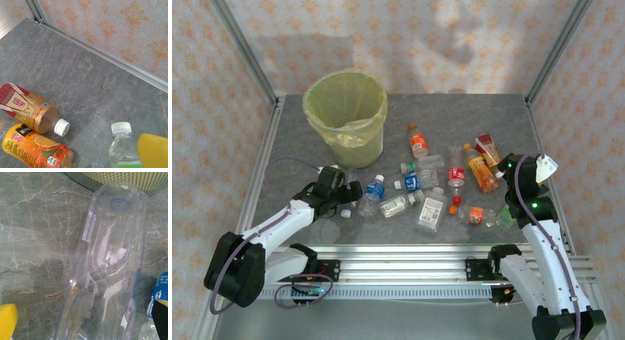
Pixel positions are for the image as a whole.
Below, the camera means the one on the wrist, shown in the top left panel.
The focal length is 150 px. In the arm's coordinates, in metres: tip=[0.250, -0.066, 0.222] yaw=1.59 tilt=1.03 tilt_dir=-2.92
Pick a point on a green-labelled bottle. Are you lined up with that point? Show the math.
Green-labelled bottle: pixel (123, 149)
Spot straight below the gripper: (102, 160)
Offset right in the image ≈ 0.037 m
Offset up in the image ≈ 0.011 m
Image right, in the arm's axes = (cos(yaw), sin(yaw)) = (cos(1.59), sin(1.59)) = (-0.019, 1.000)
Image up, in the arm's axes = (-sin(yaw), cos(yaw)) = (-1.000, -0.019)
Move = offset right * image right + offset up * image up = 0.037 * (-0.019, 1.000) + 0.011 * (-1.000, -0.019) = (-0.012, 0.037) m
Goal = tip + move = (0.250, -0.066) + (-0.012, 0.037) = (0.238, -0.029) m
Distance to move = sqrt((-0.012)^2 + 0.037^2) = 0.039 m
Lined up (within 0.02 m)? 0.039 >= 0.02, so no
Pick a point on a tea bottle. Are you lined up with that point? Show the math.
Tea bottle: pixel (26, 110)
Spot straight below the gripper: (102, 160)
Offset right in the image ≈ -0.129 m
Offset up in the image ≈ 0.087 m
Image right, in the arm's axes = (cos(yaw), sin(yaw)) = (cos(1.59), sin(1.59)) = (-0.019, 1.000)
Image up, in the arm's axes = (-sin(yaw), cos(yaw)) = (-1.000, -0.019)
Move = offset right * image right + offset up * image up = -0.129 * (-0.019, 1.000) + 0.087 * (-1.000, -0.019) = (-0.085, -0.131) m
Goal = tip + move = (0.250, -0.066) + (-0.085, -0.131) = (0.165, -0.197) m
Distance to move = sqrt((-0.085)^2 + (-0.131)^2) = 0.156 m
Lined up (within 0.02 m)? 0.156 >= 0.02, so no
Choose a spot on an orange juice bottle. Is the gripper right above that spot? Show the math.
Orange juice bottle: pixel (33, 148)
Spot straight below the gripper: (102, 160)
Offset right in the image ≈ -0.108 m
Offset up in the image ≈ 0.018 m
Image right, in the arm's axes = (cos(yaw), sin(yaw)) = (cos(1.59), sin(1.59)) = (-0.019, 1.000)
Image up, in the arm's axes = (-sin(yaw), cos(yaw)) = (-1.000, -0.019)
Move = offset right * image right + offset up * image up = -0.108 * (-0.019, 1.000) + 0.018 * (-1.000, -0.019) = (-0.016, -0.108) m
Goal = tip + move = (0.250, -0.066) + (-0.016, -0.108) = (0.234, -0.174) m
Distance to move = sqrt((-0.016)^2 + (-0.108)^2) = 0.109 m
Lined up (within 0.02 m)? 0.109 >= 0.02, so no
